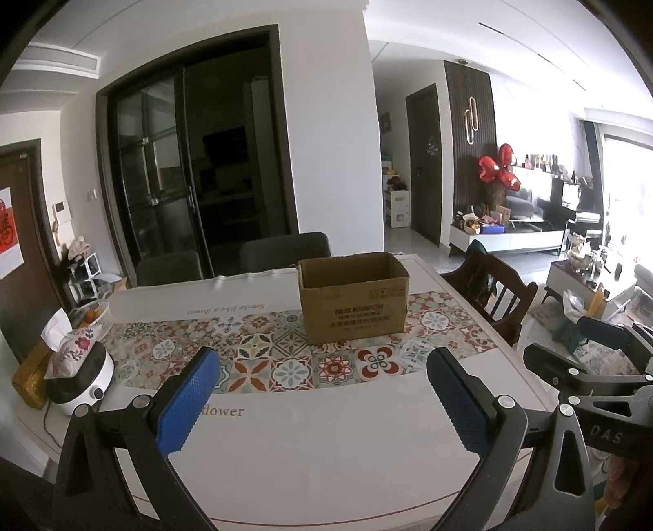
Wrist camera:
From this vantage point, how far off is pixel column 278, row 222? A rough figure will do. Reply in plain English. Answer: It's roughly 1.7 metres from the lens.
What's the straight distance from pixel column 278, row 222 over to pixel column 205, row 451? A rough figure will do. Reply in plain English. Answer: Looks like 1.6 metres.
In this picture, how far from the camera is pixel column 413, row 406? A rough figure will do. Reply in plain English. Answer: It's roughly 0.4 metres from the lens.
